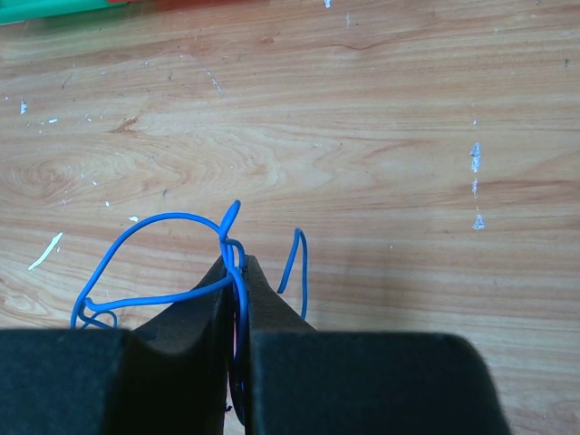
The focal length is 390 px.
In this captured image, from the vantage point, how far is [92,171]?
0.843ft

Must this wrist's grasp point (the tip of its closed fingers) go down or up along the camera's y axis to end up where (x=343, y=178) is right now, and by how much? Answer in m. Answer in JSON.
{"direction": "up", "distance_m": 0.039}

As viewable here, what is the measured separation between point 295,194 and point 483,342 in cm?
10.9

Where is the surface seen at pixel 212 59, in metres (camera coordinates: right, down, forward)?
(-0.052, -0.106, 0.257)

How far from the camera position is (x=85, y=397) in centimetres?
2.9

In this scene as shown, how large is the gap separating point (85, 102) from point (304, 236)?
0.203 m

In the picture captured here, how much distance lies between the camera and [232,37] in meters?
0.257

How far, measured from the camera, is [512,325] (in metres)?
0.167

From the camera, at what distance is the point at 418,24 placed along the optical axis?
0.221 m

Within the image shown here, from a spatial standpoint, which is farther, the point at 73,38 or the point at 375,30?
the point at 73,38

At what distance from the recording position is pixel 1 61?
329 millimetres

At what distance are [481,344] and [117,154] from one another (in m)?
0.235

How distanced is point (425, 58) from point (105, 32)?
0.801 feet

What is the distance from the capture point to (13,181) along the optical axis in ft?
0.910

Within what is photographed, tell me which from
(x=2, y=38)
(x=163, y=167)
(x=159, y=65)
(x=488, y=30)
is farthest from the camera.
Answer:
(x=2, y=38)

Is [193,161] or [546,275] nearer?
[546,275]

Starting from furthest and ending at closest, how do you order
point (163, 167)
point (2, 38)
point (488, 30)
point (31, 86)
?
point (2, 38) → point (31, 86) → point (163, 167) → point (488, 30)

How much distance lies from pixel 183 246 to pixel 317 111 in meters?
0.109

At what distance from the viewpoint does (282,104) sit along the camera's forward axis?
0.756ft

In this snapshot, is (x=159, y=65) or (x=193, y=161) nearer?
(x=193, y=161)

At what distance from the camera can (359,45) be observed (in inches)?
8.97

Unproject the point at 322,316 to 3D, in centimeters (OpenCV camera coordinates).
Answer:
(1.5, 4.7, 18.8)

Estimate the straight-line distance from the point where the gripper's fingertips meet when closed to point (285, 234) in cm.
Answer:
6.1

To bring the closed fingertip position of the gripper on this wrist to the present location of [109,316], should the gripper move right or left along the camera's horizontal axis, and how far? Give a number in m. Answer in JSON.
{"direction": "left", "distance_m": 0.086}

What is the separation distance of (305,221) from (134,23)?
218mm

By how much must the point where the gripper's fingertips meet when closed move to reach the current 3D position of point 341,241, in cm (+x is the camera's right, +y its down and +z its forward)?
(4.5, -0.7, 4.9)

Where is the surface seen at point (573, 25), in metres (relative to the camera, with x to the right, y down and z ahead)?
(0.135, -0.092, 0.198)
